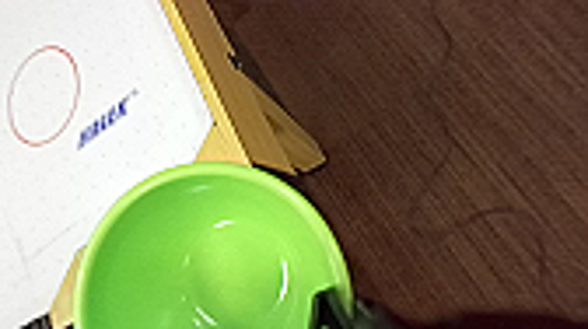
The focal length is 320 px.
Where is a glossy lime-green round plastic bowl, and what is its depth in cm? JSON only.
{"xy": [211, 257], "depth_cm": 19.5}
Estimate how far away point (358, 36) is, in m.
1.041
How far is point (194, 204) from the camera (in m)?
0.183
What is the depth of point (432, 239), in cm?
91.9
